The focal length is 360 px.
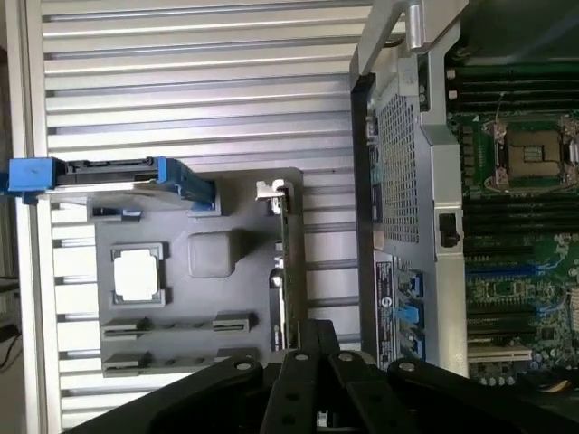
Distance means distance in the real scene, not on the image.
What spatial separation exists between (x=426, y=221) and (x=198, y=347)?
266 millimetres

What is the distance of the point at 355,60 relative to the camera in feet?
1.093

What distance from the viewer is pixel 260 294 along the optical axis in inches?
14.49

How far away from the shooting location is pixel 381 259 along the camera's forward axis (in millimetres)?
360

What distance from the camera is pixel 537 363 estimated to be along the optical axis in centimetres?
35.0

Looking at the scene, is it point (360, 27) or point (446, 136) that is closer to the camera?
point (446, 136)

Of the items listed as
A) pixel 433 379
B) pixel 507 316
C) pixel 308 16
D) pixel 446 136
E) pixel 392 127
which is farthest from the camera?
pixel 308 16

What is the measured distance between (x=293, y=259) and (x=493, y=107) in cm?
25.5

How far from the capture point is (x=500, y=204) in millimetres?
354

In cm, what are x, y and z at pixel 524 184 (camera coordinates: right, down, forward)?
(23.7, -3.6, 35.5)

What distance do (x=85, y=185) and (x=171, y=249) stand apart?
15.3 cm

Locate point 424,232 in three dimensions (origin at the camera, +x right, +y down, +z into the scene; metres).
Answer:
(0.085, 0.007, 0.221)

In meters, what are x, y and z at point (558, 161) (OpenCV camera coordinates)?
(0.271, -0.060, 0.354)

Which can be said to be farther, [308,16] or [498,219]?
[308,16]

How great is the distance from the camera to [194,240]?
233 mm

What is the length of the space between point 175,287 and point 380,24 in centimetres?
30.1

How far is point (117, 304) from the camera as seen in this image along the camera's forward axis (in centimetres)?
35.9

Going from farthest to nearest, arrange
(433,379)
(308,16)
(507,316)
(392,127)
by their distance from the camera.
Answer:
(308,16) > (507,316) > (392,127) > (433,379)

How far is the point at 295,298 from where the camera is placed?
36.8cm

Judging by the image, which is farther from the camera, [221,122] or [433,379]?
[221,122]

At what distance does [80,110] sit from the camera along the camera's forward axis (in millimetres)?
380

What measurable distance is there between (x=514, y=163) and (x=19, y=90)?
1.710ft

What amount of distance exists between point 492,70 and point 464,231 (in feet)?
0.543
